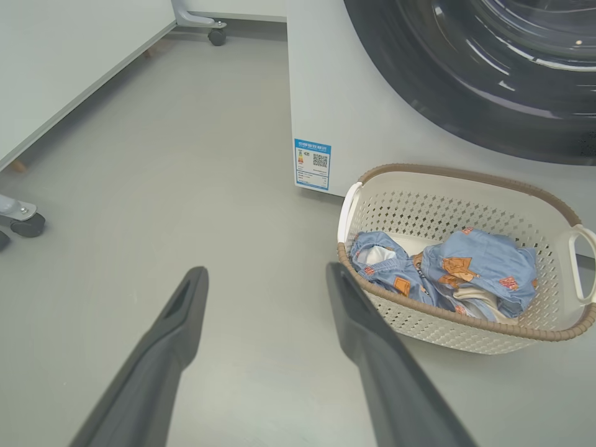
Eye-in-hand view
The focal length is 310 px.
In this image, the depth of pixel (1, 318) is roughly 462 millimeters.
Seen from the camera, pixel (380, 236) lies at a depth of 503 millimeters.
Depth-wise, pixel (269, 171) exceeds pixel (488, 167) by 218 millimeters.
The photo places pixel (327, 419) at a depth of 398 millimeters.
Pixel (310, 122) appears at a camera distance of 480 millimeters.
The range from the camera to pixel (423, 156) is 462 millimeters.
